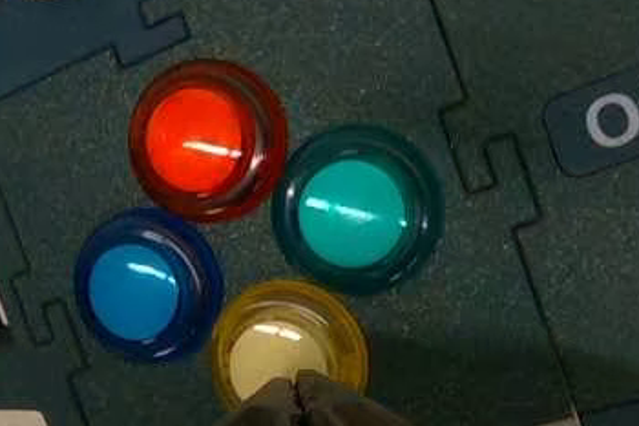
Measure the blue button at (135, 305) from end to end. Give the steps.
Actual span: about 1.9 cm
Edge pixels: (135, 245), (135, 340)
Apparent span = 340 - 245 = 95 px
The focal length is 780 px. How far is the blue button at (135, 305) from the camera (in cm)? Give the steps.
Distance from the camera = focal length * actual span / apparent span = 780 * 1.9 / 95 = 15.6 cm
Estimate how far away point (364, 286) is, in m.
0.147
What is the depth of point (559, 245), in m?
0.139
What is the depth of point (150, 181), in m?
0.155
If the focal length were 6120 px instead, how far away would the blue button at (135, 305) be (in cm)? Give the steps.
Distance from the camera = focal length * actual span / apparent span = 6120 * 1.9 / 95 = 122.4 cm
